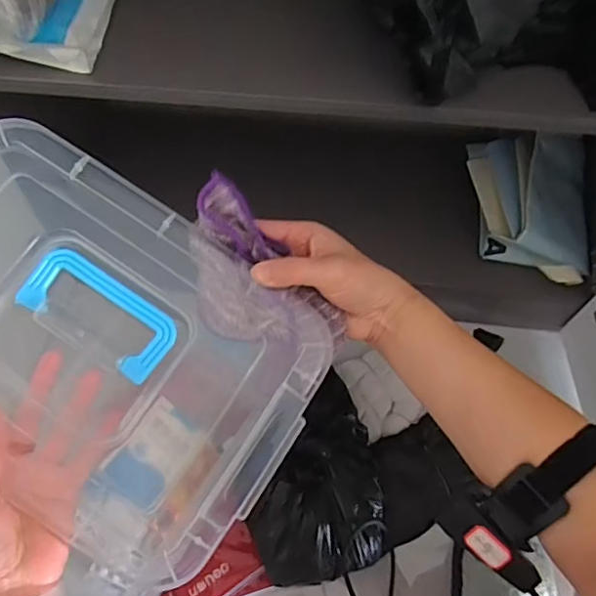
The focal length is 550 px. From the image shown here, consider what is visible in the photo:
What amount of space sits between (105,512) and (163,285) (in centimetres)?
38.8

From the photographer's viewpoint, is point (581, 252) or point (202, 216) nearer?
point (202, 216)

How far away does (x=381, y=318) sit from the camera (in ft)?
1.376

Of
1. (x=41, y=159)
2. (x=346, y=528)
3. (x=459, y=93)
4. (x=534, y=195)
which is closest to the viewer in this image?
(x=41, y=159)

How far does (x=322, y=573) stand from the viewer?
1.993 feet

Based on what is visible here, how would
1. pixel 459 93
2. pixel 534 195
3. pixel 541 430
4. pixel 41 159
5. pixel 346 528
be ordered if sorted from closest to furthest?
pixel 541 430
pixel 41 159
pixel 459 93
pixel 346 528
pixel 534 195

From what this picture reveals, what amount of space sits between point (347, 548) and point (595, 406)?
384 millimetres

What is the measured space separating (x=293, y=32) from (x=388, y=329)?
1.299 feet

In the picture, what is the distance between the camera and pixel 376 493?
661mm

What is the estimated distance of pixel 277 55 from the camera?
64.9 centimetres

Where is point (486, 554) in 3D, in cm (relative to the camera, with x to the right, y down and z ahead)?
(12.6, 17.4, 37.5)

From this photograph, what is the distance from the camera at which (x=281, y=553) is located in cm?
60.6

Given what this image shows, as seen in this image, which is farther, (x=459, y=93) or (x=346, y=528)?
(x=346, y=528)

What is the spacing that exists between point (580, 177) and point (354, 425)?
0.483 metres

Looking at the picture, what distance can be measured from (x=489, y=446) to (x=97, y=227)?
31.8 centimetres

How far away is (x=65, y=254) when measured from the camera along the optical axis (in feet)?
1.285

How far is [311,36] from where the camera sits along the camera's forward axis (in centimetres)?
62.9

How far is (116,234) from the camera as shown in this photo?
400 mm

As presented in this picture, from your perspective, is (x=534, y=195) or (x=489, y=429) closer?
(x=489, y=429)

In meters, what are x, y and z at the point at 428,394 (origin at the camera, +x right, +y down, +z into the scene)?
(0.094, 0.070, 0.403)

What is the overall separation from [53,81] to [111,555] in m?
0.536

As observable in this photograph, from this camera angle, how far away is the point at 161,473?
67.0 centimetres

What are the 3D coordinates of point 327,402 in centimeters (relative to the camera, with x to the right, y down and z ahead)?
(3.6, 13.0, 67.8)
